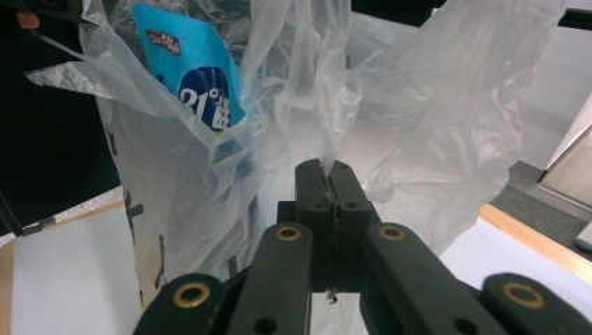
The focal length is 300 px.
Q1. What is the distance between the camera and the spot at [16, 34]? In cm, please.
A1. 24.2 cm

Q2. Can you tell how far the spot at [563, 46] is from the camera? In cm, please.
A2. 121.2 cm

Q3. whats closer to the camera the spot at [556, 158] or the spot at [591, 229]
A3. the spot at [591, 229]

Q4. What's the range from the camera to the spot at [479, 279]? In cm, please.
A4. 32.7 cm

